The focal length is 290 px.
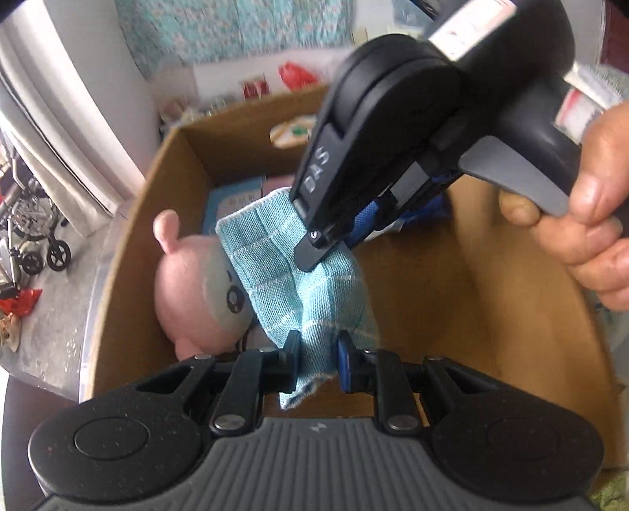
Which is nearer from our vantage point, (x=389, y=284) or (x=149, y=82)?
(x=389, y=284)

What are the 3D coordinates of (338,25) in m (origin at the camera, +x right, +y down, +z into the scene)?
(0.114, -1.354, 1.224)

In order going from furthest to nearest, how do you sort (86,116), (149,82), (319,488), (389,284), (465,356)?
1. (149,82)
2. (86,116)
3. (389,284)
4. (465,356)
5. (319,488)

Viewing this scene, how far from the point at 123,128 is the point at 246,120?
1207 millimetres

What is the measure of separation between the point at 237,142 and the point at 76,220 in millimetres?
1352

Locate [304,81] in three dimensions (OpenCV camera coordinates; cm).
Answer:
(-7.0, -102.4, 137.3)

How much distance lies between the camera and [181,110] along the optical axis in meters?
1.355

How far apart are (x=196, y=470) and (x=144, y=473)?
0.036 feet

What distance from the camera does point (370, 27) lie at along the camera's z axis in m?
1.259

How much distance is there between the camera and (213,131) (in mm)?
314

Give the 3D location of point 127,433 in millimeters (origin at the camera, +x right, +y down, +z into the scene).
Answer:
(-42, 36, 48)

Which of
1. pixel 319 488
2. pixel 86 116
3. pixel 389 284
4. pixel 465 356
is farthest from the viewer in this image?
pixel 86 116

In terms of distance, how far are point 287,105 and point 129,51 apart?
1.616m

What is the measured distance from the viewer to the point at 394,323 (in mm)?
224

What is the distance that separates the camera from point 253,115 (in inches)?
11.99

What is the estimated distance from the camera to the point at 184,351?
193 millimetres

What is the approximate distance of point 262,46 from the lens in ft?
4.170

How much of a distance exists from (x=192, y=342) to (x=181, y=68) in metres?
1.714

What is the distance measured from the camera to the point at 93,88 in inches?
31.92

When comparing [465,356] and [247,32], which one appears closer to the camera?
[465,356]

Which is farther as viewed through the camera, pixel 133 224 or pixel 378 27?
pixel 378 27

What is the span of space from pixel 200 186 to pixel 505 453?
14.43 inches

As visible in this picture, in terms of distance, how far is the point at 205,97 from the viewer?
144.3 cm
